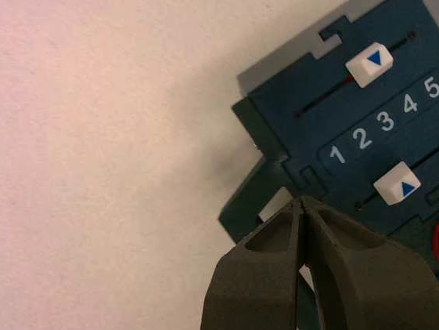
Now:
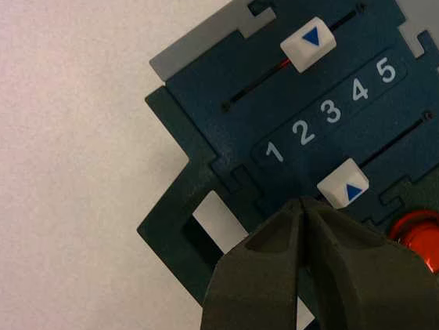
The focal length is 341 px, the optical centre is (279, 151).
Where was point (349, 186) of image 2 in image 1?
[404, 184]
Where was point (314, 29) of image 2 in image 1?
[377, 52]
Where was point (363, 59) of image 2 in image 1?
[413, 77]
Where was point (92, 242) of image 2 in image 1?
[153, 240]
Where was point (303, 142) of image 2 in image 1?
[361, 146]
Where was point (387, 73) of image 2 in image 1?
[433, 90]
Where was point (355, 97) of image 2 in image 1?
[406, 110]
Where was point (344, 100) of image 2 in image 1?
[397, 112]
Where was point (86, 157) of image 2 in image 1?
[153, 162]
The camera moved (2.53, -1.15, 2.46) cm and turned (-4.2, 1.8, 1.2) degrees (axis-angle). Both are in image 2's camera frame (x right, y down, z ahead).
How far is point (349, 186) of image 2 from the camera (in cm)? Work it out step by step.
In image 1: (404, 184)
Lens distortion: small
With the camera's turn undone = (404, 184) rotated by (4.2, -1.8, -1.2) degrees = (392, 156)
Parallax in x = 392 - 349 = 43 px
Pixels from centre = 392 - 279 = 113 px
Depth = (focal length · move right - pixels from centre · move ahead) / parallax = (341 · 2.53 - 113 · 2.46) / 43 = (862.73 - 277.98) / 43 = 584.75 / 43 = 13.6 cm
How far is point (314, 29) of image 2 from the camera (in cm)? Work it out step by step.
In image 1: (377, 52)
Lens distortion: small
With the camera's turn undone = (377, 52) rotated by (4.2, -1.8, -1.2) degrees = (365, 23)
Parallax in x = 365 - 314 = 51 px
Pixels from centre = 365 - 279 = 86 px
Depth = (focal length · move right - pixels from centre · move ahead) / parallax = (341 · 2.53 - 86 · 2.46) / 51 = (862.73 - 211.56) / 51 = 651.17 / 51 = 12.8 cm
